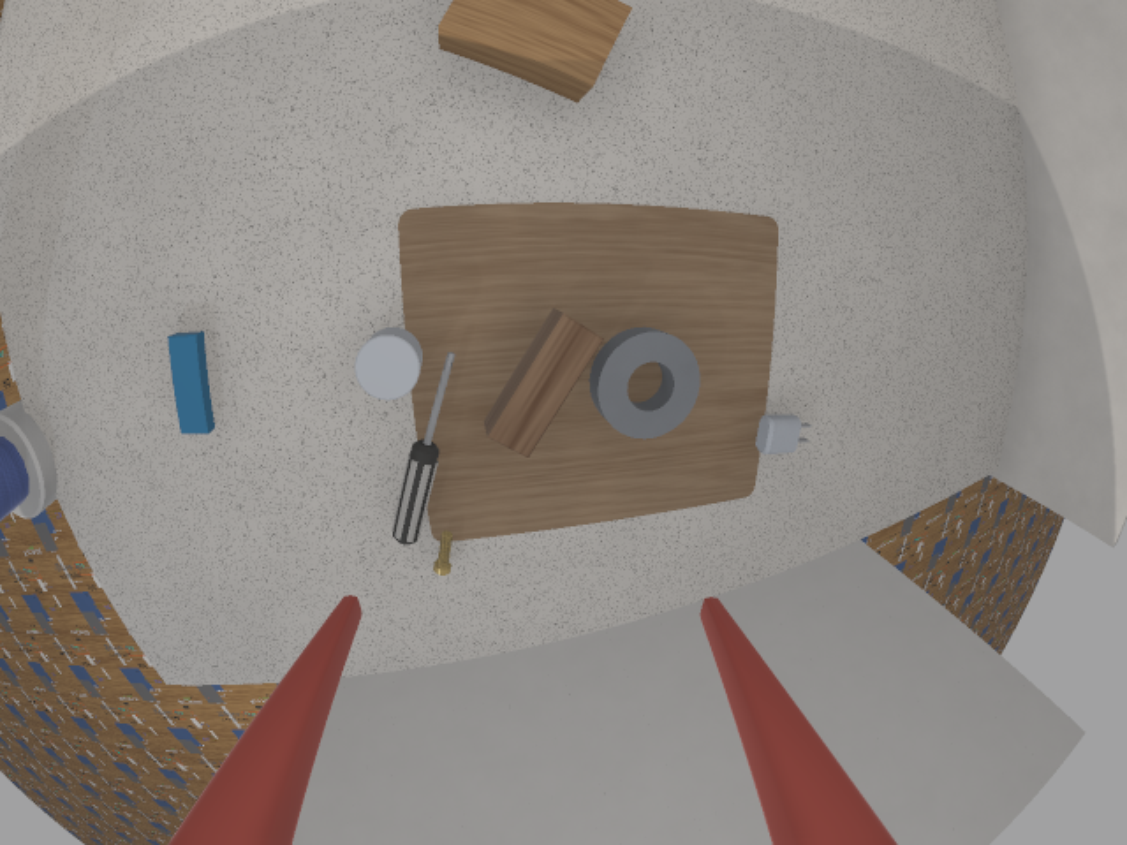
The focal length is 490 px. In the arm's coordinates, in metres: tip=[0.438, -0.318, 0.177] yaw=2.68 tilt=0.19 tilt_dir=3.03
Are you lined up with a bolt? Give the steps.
Bolt: pixel (444, 555)
Spot straight below the gripper: (479, 406)
Error right in the image ~ -0.031 m
Error up in the image ~ -0.102 m
Image right, in the arm's axes = (cos(yaw), sin(yaw)) = (cos(2.68), sin(2.68)) = (-0.895, 0.445)
Image up, in the arm's axes = (-sin(yaw), cos(yaw)) = (-0.445, -0.895)
Move = error right * image right + error up * image up = -0.031 * (-0.895, 0.445) + (-0.102) * (-0.445, -0.895) = (0.073, 0.077) m
Goal = tip + move = (0.438, -0.318) + (0.073, 0.077) = (0.511, -0.241) m
Length of the move = sqrt(0.073**2 + 0.077**2) = 0.106 m
Lined up (within 0.02 m)? 0.106 >= 0.02, so no
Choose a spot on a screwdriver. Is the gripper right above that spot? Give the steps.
Screwdriver: pixel (419, 474)
Spot straight below the gripper: (479, 406)
Error right in the image ~ -0.039 m
Error up in the image ~ -0.035 m
Image right, in the arm's axes = (cos(yaw), sin(yaw)) = (cos(2.68), sin(2.68)) = (-0.895, 0.445)
Image up, in the arm's axes = (-sin(yaw), cos(yaw)) = (-0.445, -0.895)
Move = error right * image right + error up * image up = -0.039 * (-0.895, 0.445) + (-0.035) * (-0.445, -0.895) = (0.050, 0.014) m
Goal = tip + move = (0.438, -0.318) + (0.050, 0.014) = (0.488, -0.304) m
Length of the move = sqrt(0.050**2 + 0.014**2) = 0.052 m
Lined up (within 0.02 m)? 0.052 >= 0.02, so no
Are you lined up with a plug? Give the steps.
Plug: pixel (779, 433)
Spot straight below the gripper: (479, 406)
Error right in the image ~ 0.214 m
Error up in the image ~ -0.026 m
Image right, in the arm's axes = (cos(yaw), sin(yaw)) = (cos(2.68), sin(2.68)) = (-0.895, 0.445)
Image up, in the arm's axes = (-sin(yaw), cos(yaw)) = (-0.445, -0.895)
Move = error right * image right + error up * image up = 0.214 * (-0.895, 0.445) + (-0.026) * (-0.445, -0.895) = (-0.180, 0.118) m
Goal = tip + move = (0.438, -0.318) + (-0.180, 0.118) = (0.258, -0.200) m
Length of the move = sqrt((-0.180)**2 + 0.118**2) = 0.215 m
Lined up (within 0.02 m)? 0.215 >= 0.02, so no
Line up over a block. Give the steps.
Block: pixel (541, 382)
Spot straight below the gripper: (479, 406)
Error right in the image ~ 0.033 m
Error up in the image ~ 0.021 m
Image right, in the arm's axes = (cos(yaw), sin(yaw)) = (cos(2.68), sin(2.68)) = (-0.895, 0.445)
Image up, in the arm's axes = (-sin(yaw), cos(yaw)) = (-0.445, -0.895)
Move = error right * image right + error up * image up = 0.033 * (-0.895, 0.445) + 0.021 * (-0.445, -0.895) = (-0.039, -0.004) m
Goal = tip + move = (0.438, -0.318) + (-0.039, -0.004) = (0.399, -0.322) m
Length of the move = sqrt((-0.039)**2 + (-0.004)**2) = 0.039 m
Lined up before moving (within 0.02 m)? 0.039 >= 0.02, so no
